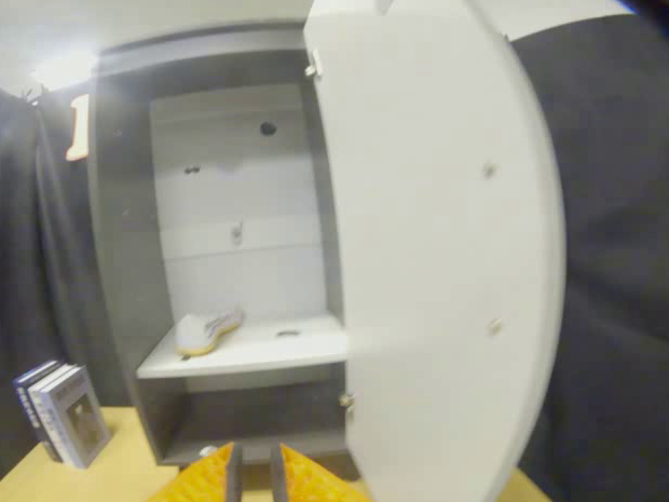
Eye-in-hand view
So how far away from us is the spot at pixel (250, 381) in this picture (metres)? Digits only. 0.740
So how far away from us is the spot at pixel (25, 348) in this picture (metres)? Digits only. 0.654
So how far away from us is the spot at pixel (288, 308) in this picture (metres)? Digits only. 0.765
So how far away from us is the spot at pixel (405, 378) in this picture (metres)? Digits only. 0.319
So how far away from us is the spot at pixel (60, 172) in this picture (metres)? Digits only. 0.856
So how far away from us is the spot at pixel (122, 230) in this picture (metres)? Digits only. 0.480
